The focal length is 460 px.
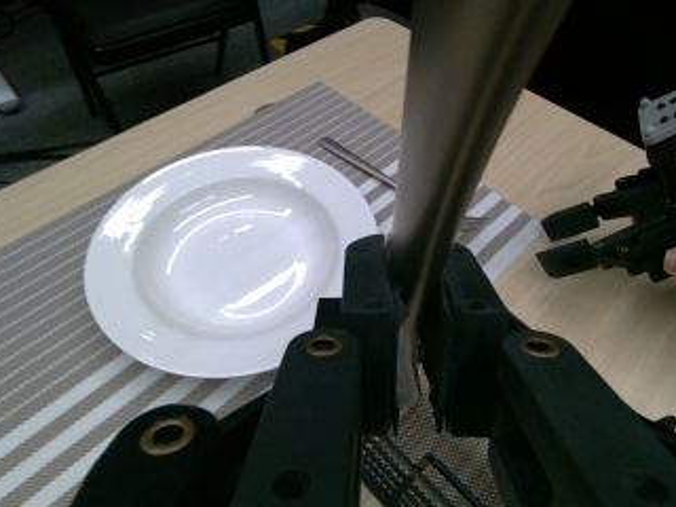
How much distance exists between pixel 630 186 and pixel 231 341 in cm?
31.4

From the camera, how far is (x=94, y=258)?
33.6 cm

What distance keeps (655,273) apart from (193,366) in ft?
1.04

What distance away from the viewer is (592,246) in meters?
0.31

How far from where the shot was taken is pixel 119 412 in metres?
0.31

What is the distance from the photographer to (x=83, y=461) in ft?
0.95

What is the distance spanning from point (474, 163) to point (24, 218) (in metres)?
0.45

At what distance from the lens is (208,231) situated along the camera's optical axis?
386 mm

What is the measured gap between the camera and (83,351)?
1.086 ft

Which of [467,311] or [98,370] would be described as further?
[98,370]

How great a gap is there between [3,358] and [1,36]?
191.6 centimetres

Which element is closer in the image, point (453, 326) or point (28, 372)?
point (453, 326)

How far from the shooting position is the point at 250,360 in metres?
0.29

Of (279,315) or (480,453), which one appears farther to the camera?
(279,315)

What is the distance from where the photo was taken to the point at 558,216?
0.37m

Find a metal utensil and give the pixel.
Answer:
(459, 127)

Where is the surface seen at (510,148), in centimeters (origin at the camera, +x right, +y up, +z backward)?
(17.8, 10.8, -46.4)

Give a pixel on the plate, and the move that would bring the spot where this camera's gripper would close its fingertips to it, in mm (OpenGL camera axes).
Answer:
(224, 254), offset (-107, 7, -260)

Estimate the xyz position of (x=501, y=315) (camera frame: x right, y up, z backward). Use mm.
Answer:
(28, -10, -75)
